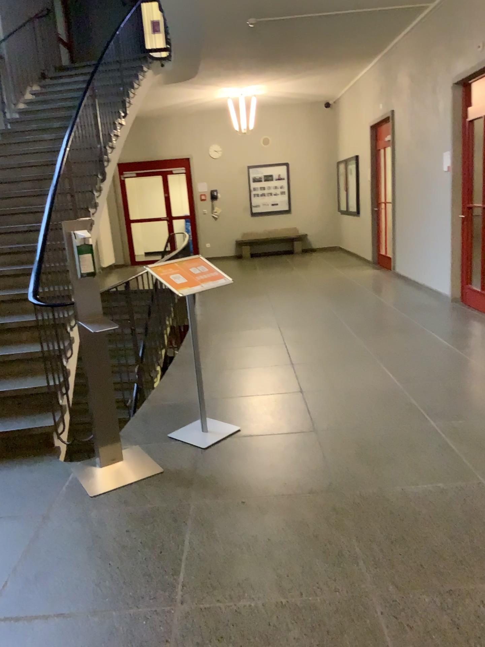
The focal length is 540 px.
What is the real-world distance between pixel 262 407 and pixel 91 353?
133 cm

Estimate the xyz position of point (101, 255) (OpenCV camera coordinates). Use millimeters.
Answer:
(-713, -310, 2736)

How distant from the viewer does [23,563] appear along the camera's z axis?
220 centimetres

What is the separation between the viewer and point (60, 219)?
152 inches

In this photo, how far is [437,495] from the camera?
8.01ft

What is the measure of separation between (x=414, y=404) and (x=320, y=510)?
136 cm

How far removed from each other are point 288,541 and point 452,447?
3.83 feet

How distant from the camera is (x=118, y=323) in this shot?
3902 mm

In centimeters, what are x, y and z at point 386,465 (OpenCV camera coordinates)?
(74, 76, 275)

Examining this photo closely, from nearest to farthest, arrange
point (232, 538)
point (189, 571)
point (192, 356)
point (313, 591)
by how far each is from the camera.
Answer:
point (313, 591), point (189, 571), point (232, 538), point (192, 356)

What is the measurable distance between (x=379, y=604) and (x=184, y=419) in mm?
1910

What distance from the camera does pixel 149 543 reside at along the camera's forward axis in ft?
7.41

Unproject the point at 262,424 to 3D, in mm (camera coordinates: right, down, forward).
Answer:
(133, 677, 3373)

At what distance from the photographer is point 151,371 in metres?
4.07

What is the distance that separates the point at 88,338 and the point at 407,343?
3040 millimetres

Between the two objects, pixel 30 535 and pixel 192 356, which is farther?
pixel 192 356

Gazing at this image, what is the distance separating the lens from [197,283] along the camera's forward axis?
3.01 metres

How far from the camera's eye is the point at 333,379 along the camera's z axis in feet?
13.4

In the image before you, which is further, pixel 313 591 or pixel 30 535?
pixel 30 535

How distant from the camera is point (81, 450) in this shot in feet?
10.4

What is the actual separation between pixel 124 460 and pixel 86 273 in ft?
3.47

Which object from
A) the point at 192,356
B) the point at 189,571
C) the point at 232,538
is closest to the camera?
the point at 189,571

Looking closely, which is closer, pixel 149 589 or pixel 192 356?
pixel 149 589
